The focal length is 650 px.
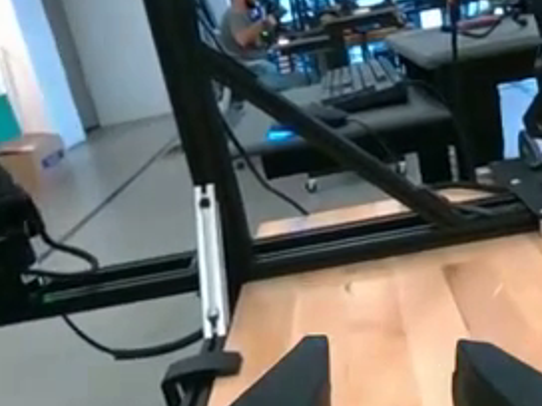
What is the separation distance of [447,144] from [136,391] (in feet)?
5.07

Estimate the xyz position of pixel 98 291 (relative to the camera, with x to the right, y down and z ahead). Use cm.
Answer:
(-17.7, 9.3, 68.8)

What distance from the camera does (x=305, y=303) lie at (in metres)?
0.58

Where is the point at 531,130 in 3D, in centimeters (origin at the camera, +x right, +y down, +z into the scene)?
(27.1, -7.6, 65.2)

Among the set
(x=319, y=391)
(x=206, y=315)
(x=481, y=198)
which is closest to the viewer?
(x=319, y=391)

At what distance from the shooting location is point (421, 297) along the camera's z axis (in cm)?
54.3

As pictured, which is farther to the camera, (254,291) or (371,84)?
(371,84)

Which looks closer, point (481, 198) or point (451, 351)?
point (451, 351)

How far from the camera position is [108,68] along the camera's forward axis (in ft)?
20.37

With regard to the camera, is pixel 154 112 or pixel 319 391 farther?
pixel 154 112

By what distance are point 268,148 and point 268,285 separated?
38.1 centimetres

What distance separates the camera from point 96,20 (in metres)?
6.09

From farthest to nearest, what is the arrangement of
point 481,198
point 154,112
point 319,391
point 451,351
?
point 154,112, point 481,198, point 451,351, point 319,391

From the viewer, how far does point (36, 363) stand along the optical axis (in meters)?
2.51

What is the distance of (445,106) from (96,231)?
3.06 metres

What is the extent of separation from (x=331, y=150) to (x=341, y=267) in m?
0.12

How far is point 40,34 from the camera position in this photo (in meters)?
5.92

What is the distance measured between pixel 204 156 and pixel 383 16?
121.08 inches

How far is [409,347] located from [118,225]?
3.44 meters

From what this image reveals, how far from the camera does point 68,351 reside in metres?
2.54

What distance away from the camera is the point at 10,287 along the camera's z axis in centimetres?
69.3

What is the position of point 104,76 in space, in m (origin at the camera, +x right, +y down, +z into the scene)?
(-1.512, -1.155, 6.234)

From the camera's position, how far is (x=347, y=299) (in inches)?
22.46
